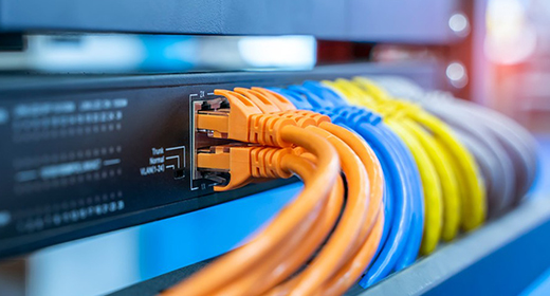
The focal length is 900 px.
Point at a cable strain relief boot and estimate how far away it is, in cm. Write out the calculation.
Location: (269, 129)
Edge pixels: (249, 128), (295, 125)
Size in pixels = sqrt((295 - 249)^2 + (128 - 125)^2) = 46 px
Physical size ≈ 1.6 cm
Distance from the camera = focal length * physical size / size in pixels = 900 * 1.6 / 46 = 31.3 cm
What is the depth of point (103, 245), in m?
0.299
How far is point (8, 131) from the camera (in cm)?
26.3
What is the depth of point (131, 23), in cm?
30.4
